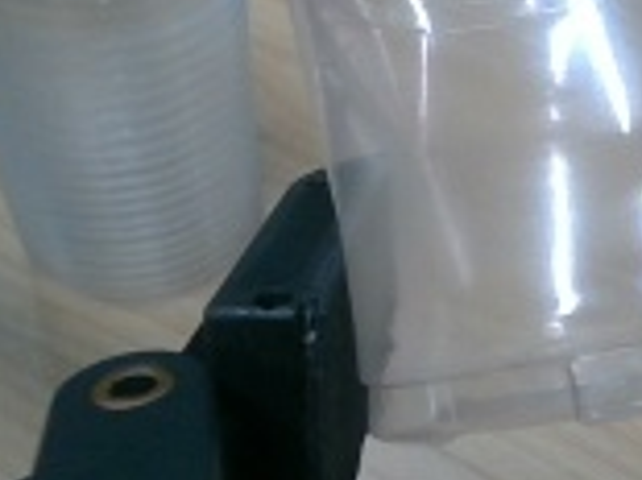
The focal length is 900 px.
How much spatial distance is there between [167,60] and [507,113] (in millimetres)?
158

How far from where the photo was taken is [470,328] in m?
0.074

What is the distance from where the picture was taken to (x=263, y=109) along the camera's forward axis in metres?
0.334

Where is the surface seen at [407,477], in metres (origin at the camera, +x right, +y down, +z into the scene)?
(0.023, 0.062, 0.237)

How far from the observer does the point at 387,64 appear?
0.252ft

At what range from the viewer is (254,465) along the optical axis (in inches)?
2.98

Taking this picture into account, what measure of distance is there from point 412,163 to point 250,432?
2.5cm

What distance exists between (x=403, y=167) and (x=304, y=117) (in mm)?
256

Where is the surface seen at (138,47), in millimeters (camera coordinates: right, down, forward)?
(-40, -44, 213)

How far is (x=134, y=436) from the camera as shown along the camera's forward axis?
6.7 cm

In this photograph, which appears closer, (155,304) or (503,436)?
(503,436)

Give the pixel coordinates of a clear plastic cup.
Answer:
(565, 47)

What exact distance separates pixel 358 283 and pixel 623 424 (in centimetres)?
18.8

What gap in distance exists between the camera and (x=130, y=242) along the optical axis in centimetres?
25.7

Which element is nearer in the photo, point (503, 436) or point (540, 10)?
point (540, 10)

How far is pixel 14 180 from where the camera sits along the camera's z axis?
0.250 m

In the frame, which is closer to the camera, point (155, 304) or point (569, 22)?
point (569, 22)

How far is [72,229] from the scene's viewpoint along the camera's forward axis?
253mm
